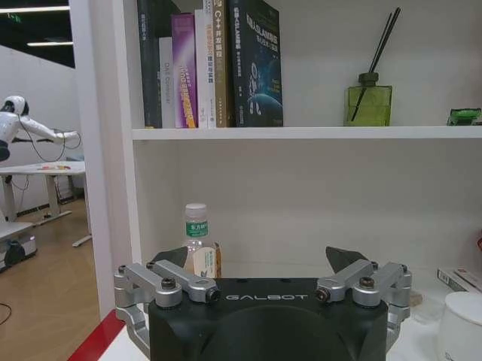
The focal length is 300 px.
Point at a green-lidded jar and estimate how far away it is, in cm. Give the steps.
Pixel: (369, 101)
Edges: (346, 98), (391, 101)
Size in the image = √((391 − 346)² + (101 − 98)²) = 45 px
Physical size ≈ 9.3 cm
Depth = focal length × physical size ÷ size in the image = 300 × 9.3 ÷ 45 = 62.0 cm
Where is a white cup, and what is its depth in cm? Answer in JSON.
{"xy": [461, 326], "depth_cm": 39.6}
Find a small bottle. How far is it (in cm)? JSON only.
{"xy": [203, 261], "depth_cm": 54.8}
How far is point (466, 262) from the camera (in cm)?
71.2
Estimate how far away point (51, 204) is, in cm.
388.4
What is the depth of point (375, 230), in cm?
72.6
